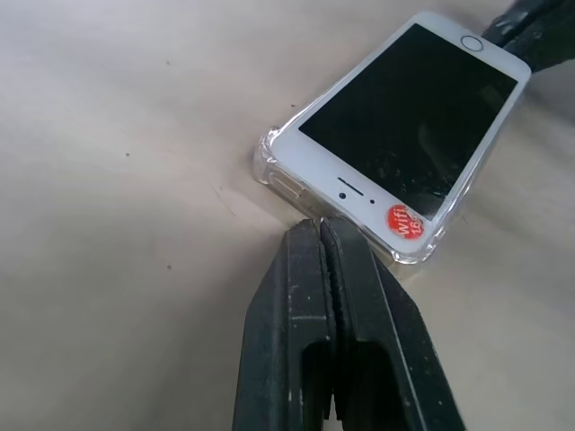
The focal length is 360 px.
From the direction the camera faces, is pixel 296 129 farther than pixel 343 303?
Yes

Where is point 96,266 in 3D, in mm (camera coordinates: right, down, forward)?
(-49, 13, 90)

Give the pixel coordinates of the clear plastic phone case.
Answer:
(262, 166)

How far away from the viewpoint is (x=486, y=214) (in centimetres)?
12.5

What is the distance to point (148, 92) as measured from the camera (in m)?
0.12

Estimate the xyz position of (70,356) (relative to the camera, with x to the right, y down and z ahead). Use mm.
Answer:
(-49, 32, 79)

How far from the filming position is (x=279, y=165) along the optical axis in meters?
0.10

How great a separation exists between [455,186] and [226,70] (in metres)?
0.09

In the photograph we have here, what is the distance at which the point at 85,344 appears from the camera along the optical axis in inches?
3.18

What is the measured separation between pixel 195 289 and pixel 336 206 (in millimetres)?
45

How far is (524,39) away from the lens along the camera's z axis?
0.15 m

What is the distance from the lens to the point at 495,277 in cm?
11.3

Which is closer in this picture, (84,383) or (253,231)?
(84,383)

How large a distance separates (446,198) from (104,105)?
112 millimetres

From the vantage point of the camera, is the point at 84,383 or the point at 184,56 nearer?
the point at 84,383

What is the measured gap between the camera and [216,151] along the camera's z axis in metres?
0.11

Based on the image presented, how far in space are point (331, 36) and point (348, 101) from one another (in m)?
0.05

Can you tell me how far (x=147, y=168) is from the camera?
0.346 feet
